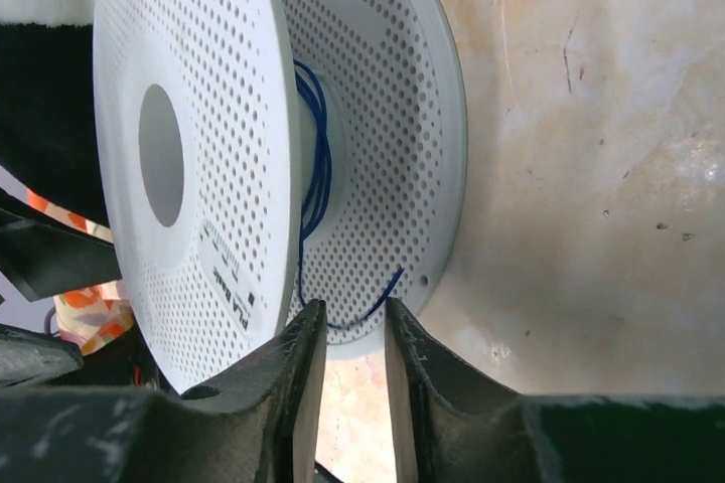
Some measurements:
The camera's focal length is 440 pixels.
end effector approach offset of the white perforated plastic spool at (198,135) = 2.8 cm.
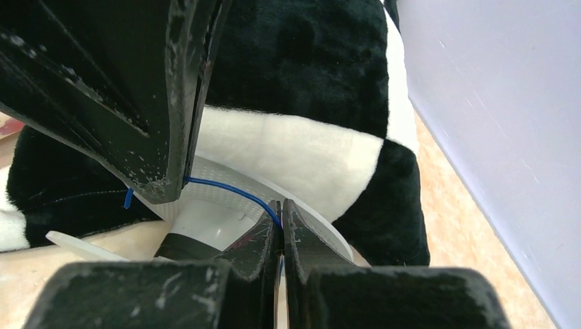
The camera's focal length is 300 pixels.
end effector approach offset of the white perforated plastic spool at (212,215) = 2.5 cm.
